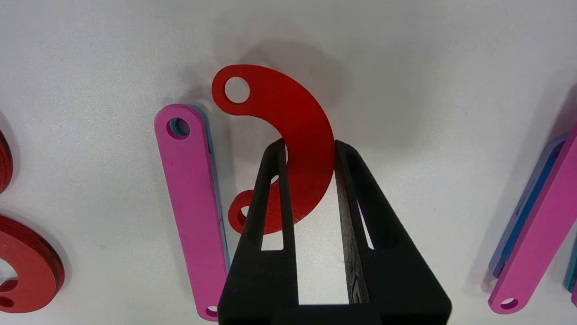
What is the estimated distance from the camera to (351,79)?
12.9 centimetres

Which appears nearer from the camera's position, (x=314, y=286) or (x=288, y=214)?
(x=288, y=214)

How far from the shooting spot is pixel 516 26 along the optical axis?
11.8 centimetres

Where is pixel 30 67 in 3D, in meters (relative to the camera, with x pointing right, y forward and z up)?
(-0.106, 0.128, 0.039)

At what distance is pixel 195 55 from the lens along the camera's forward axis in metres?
0.125

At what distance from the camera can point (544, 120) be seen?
0.135 m

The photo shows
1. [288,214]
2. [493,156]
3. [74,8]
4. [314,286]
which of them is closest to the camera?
[288,214]

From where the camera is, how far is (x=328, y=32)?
120mm

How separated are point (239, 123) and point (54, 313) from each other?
0.603 ft

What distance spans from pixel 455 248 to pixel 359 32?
0.126 m

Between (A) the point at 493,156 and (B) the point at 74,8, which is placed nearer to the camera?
(B) the point at 74,8

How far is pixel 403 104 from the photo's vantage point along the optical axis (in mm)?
133

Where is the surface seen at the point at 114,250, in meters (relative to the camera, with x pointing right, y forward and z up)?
(-0.098, 0.174, -0.049)

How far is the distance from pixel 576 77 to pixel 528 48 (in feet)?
0.085

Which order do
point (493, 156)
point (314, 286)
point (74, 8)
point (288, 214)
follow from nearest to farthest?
point (288, 214), point (74, 8), point (493, 156), point (314, 286)

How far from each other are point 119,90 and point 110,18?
28mm

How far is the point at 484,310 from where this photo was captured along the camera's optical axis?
194 millimetres

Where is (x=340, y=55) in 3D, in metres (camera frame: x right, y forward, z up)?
(0.021, 0.124, 0.043)

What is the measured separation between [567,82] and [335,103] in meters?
0.095

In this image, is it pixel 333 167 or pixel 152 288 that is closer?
pixel 333 167

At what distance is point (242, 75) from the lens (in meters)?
0.113

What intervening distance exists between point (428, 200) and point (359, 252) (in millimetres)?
93

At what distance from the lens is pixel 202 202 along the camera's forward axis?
0.144 meters
